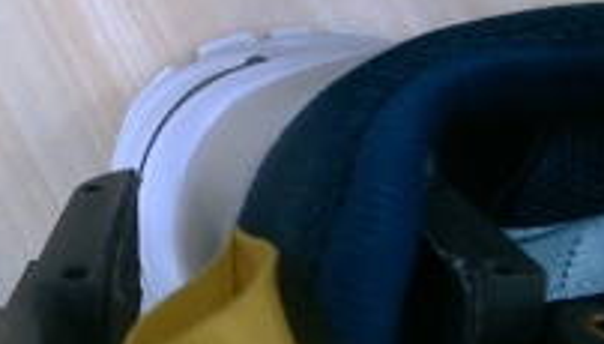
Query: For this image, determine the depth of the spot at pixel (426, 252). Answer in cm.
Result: 8.1
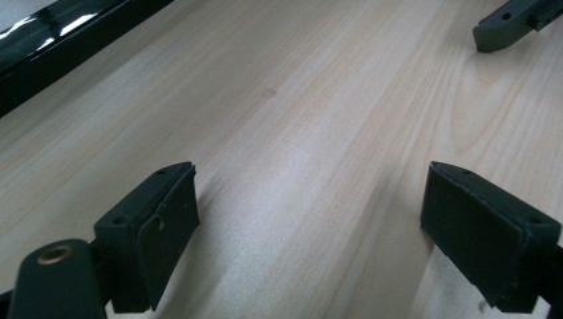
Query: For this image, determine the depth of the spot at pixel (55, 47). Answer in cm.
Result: 12.6
